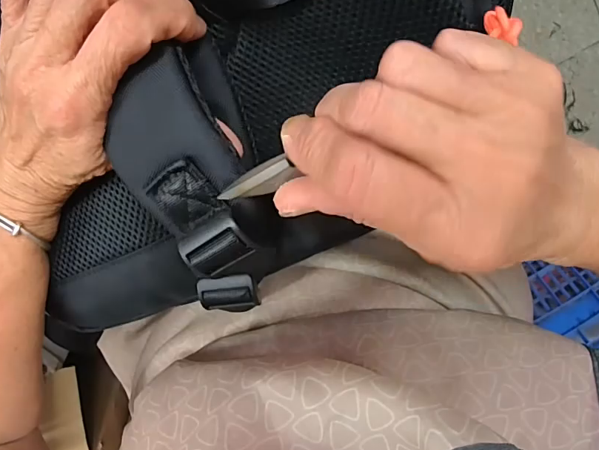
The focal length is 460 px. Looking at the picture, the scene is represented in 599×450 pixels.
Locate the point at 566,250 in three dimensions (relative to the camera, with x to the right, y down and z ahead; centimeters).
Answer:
(11.3, 1.0, 17.0)

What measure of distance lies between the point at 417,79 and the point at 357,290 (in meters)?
0.188

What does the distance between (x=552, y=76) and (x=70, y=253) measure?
0.828 feet

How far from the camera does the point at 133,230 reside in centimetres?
23.8

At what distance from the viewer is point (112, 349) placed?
37.3cm

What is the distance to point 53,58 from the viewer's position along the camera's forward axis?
14.7 centimetres

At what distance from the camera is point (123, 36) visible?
5.49 inches

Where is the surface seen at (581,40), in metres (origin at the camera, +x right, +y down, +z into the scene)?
(0.729, -0.469, 0.931)

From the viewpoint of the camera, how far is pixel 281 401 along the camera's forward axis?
0.622 ft

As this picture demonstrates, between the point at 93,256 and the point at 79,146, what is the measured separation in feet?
0.307

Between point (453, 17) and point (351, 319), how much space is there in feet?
0.547

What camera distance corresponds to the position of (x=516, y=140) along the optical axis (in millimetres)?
122

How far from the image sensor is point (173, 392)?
0.704 ft

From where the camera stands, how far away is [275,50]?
7.65 inches

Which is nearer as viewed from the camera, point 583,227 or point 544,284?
point 583,227

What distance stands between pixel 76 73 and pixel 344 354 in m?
0.185

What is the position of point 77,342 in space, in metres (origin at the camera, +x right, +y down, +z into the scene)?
(-0.155, 0.082, 0.285)

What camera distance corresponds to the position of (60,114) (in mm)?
153

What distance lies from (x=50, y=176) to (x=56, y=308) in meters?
0.101
